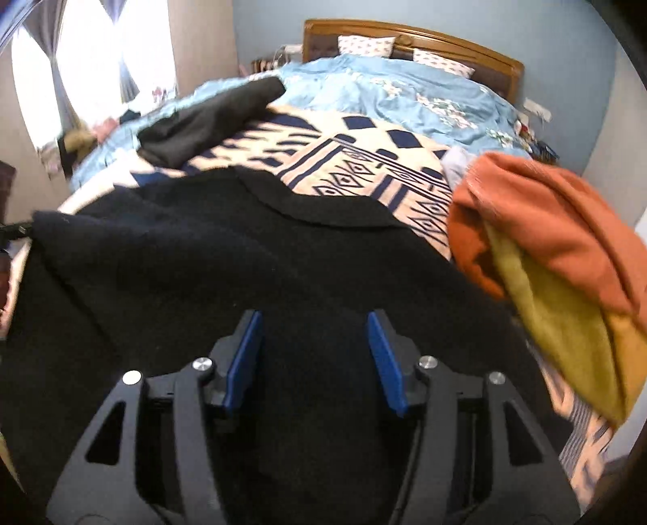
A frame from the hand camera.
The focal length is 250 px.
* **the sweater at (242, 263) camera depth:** 16 centimeters.
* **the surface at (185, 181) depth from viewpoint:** 23 centimeters.
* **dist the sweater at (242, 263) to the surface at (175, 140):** 31 centimeters.
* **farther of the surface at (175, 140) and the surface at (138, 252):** The surface at (175, 140).
